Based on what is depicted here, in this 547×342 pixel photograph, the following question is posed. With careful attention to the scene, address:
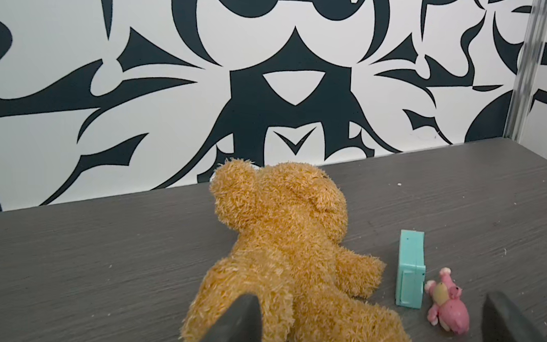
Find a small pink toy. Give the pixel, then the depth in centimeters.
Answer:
[448,304], 35.8 centimeters

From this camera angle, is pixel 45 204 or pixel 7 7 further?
pixel 45 204

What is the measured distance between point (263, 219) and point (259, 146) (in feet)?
1.024

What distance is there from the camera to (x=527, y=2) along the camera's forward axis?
659 millimetres

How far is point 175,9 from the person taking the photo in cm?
57.1

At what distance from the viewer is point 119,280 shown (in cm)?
48.8

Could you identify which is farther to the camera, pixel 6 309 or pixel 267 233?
pixel 6 309

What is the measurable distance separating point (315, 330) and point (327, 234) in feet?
0.470

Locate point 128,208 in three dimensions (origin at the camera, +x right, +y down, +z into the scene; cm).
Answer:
(-20.6, 4.6, 61.1)

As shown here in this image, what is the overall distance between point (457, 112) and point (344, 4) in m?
0.388

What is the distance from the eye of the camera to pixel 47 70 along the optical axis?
0.583 metres

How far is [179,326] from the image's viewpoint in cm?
42.3

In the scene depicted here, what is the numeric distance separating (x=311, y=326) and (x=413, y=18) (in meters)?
0.582

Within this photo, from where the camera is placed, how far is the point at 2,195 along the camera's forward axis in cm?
65.1

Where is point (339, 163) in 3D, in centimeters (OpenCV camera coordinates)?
(14.7, -1.7, 74.4)

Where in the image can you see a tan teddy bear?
[289, 265]

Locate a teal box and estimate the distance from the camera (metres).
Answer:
(410, 276), 0.377 metres

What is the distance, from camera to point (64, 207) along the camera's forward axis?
625mm

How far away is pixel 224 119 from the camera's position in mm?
661

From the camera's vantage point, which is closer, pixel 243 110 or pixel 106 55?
pixel 106 55
